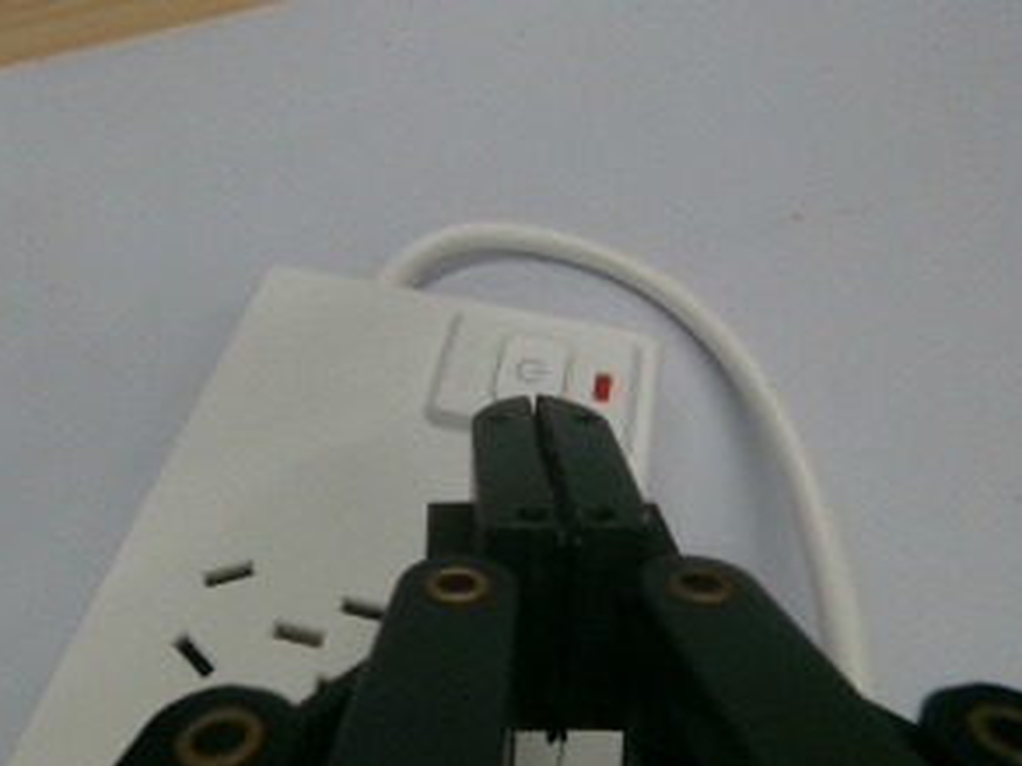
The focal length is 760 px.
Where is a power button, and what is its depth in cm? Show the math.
Pixel: (533, 358)
Edges: (498, 367), (565, 367)
Span in the image = 565 - 498 = 67 px
Actual span ~ 1.3 cm
Depth = focal length * actual span / span in the image = 760 * 1.3 / 67 = 14.7 cm
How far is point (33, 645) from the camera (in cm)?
14.2
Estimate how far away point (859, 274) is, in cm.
20.2
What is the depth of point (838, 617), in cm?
13.8
